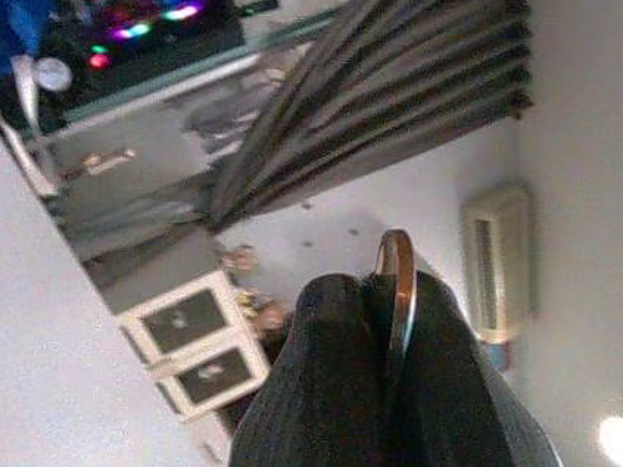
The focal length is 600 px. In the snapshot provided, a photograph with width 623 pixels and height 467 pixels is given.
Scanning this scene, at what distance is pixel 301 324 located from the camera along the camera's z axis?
0.077m

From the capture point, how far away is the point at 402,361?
2.84 inches

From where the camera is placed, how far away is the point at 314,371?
67 mm

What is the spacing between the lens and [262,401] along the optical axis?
68 mm

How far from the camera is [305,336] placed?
73 millimetres

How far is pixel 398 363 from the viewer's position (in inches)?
2.84

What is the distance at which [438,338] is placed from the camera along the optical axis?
7.2 cm

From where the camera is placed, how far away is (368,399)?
6.5 centimetres

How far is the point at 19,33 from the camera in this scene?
28.10 inches
